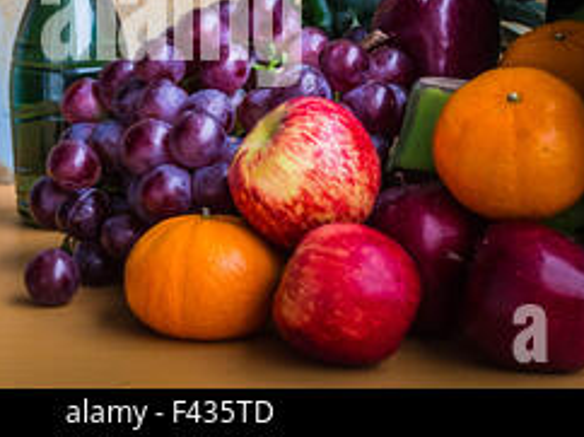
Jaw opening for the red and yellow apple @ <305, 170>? 6.7 centimetres
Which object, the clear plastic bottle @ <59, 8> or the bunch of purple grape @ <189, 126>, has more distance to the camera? the clear plastic bottle
